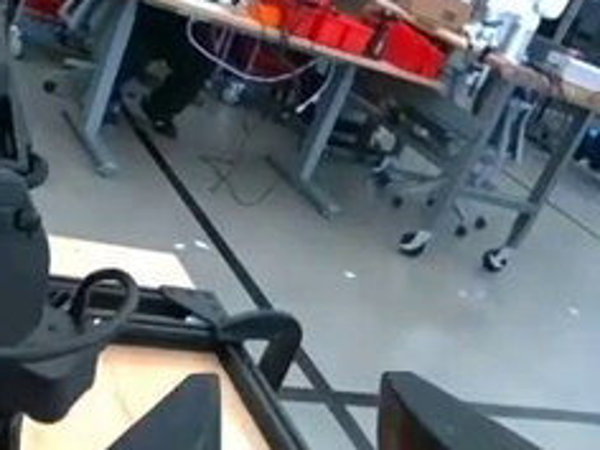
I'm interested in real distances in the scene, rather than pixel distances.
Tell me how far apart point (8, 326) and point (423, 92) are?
4.11 m

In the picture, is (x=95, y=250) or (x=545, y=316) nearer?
(x=95, y=250)

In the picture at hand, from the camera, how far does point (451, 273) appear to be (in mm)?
4033

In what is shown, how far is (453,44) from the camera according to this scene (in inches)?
155.99

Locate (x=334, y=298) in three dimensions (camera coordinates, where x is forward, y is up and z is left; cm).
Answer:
(320.7, -28.8, -12.2)

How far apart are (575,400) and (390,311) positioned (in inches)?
30.45

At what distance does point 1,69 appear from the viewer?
38.1cm

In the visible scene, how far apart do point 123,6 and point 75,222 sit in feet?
3.33

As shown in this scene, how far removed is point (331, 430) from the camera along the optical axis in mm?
2349

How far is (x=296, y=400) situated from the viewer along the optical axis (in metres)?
2.42

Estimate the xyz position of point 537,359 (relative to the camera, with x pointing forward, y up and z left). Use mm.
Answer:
(3461, -557, -961)

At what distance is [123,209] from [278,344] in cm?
247.5

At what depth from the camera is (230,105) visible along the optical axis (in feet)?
16.39

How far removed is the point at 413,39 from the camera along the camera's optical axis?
3905mm

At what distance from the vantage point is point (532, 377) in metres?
3.27

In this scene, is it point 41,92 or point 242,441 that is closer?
point 242,441

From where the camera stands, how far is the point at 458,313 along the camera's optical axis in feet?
11.78

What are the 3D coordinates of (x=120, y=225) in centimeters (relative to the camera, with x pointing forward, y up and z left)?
(303.4, -0.1, 67.7)

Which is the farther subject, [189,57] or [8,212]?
[189,57]

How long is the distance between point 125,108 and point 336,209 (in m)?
1.16

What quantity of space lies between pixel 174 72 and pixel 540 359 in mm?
2063

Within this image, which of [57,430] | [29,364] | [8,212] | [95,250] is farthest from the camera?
[95,250]

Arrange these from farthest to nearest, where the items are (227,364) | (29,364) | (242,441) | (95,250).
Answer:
(95,250) → (227,364) → (242,441) → (29,364)
